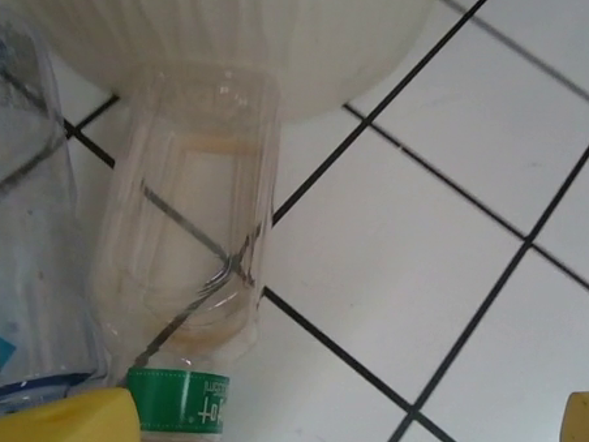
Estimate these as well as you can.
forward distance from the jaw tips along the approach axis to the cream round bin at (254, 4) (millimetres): 118
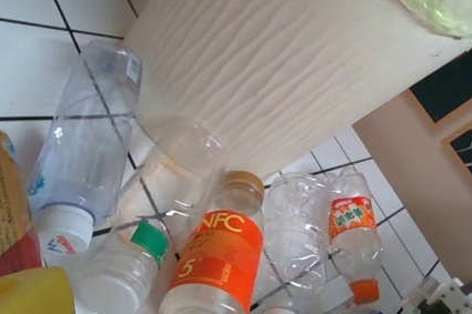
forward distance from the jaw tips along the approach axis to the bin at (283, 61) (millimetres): 253
